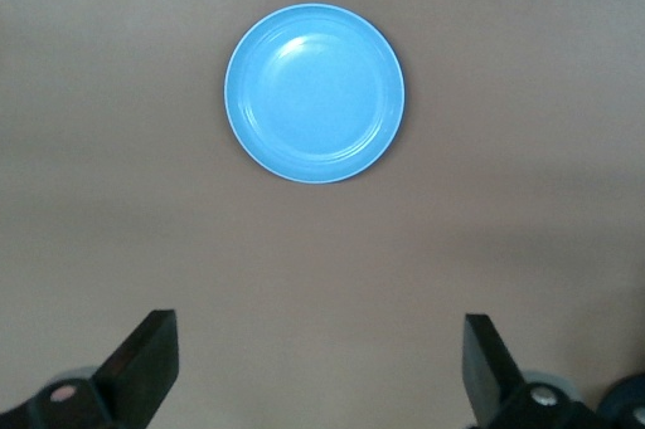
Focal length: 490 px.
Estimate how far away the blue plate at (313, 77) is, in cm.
54.5
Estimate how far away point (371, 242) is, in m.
0.592
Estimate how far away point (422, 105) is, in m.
0.558
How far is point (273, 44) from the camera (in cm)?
54.1
